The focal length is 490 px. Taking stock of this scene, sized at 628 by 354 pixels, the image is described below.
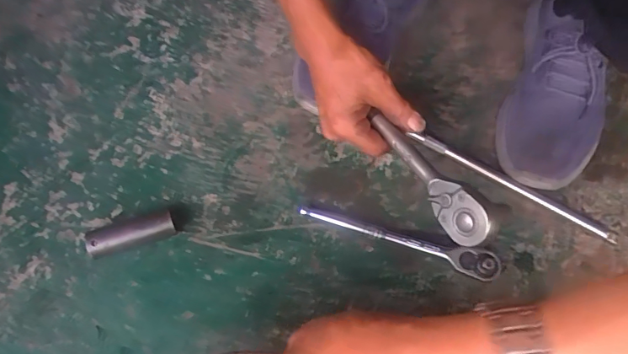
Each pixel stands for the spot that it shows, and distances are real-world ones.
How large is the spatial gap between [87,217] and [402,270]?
0.32m

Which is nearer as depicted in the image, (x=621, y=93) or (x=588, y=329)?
(x=588, y=329)

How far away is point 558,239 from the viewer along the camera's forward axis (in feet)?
1.62

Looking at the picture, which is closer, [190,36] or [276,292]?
[276,292]

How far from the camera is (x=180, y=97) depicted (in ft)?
1.83

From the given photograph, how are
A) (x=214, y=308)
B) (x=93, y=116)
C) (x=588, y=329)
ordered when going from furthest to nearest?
(x=93, y=116) → (x=214, y=308) → (x=588, y=329)

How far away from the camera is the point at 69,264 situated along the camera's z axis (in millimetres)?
469

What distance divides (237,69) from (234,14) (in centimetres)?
9.1

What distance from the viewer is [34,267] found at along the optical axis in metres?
0.46

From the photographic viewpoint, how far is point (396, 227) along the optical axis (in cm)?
49.7

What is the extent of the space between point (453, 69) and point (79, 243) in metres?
0.44

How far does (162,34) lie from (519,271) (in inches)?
19.06

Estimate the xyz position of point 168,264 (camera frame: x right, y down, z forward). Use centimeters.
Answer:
(-13.9, 8.4, 47.1)

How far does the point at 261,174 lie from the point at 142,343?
0.650 feet

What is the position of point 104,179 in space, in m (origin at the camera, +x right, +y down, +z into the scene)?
(-0.220, 0.003, 0.517)

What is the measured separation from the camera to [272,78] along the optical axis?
0.57m

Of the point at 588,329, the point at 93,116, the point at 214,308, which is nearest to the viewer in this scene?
the point at 588,329

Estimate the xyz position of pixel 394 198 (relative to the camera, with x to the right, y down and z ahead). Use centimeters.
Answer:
(8.3, 2.2, 50.9)

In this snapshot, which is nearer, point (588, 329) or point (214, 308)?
point (588, 329)

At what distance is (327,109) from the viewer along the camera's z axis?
44.5cm

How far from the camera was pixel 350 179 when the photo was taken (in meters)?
0.52

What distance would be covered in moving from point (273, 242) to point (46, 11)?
40.5cm

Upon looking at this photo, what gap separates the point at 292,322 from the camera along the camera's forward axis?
0.45 metres
